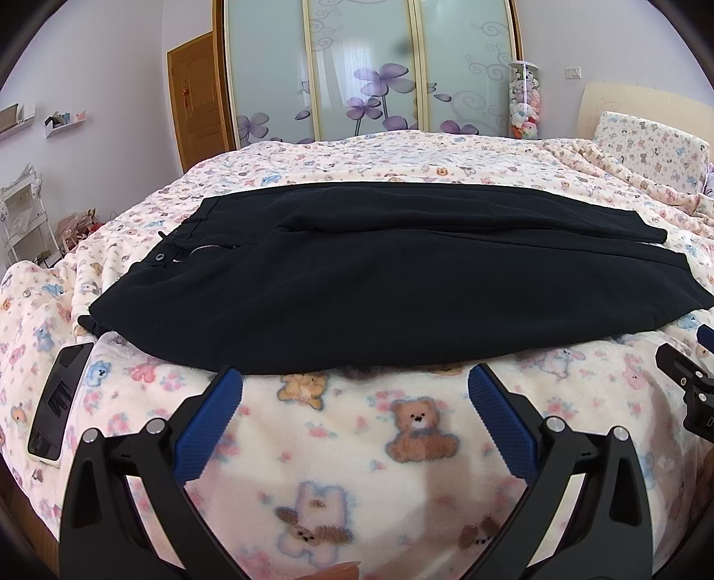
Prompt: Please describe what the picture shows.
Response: A pair of black trousers lies on a bed with a patterned cover in a bedroom, with a phone to the left and dark gripper jaws with blue pads in the foreground.

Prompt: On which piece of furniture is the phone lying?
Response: Bed

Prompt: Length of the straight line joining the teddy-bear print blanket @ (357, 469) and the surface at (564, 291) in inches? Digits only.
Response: 8.9

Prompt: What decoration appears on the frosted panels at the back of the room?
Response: The panels are decorated with purple flowers and pale curling lines.

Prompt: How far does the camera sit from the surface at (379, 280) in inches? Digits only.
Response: 8.6

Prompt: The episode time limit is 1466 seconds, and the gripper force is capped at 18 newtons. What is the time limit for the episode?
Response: 1466 seconds

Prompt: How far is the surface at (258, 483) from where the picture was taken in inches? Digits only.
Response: 3.8

